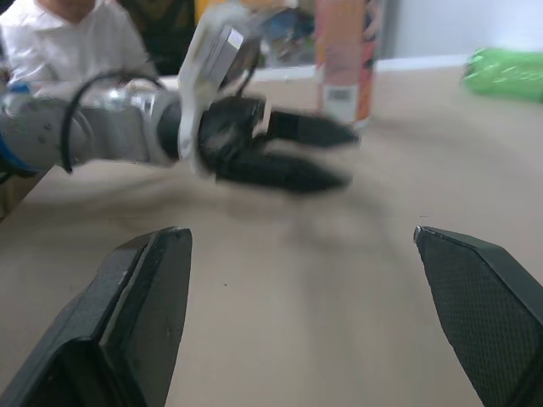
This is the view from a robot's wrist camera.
Q1. From the camera's point of view, is the point at (350, 301) or the white shirt near (72, 43) farther away?
A1. Between the point at (350, 301) and the white shirt near (72, 43), the one that lies farther from the camera is the white shirt near (72, 43).

Q2. From the camera's point of view, is the point at (338, 63) or the point at (221, 84) farther away?
A2. Between the point at (338, 63) and the point at (221, 84), the one that lies farther from the camera is the point at (338, 63).

Q3. From the camera's point of view, is the point at (121, 221) or the point at (376, 241) farther away?
A3. Between the point at (121, 221) and the point at (376, 241), the one that lies farther from the camera is the point at (121, 221).

Q4. What's the camera's distance to the point at (213, 110)? A rough figure will do.
A4. Seen from the camera, the point at (213, 110) lies at a depth of 23 cm.

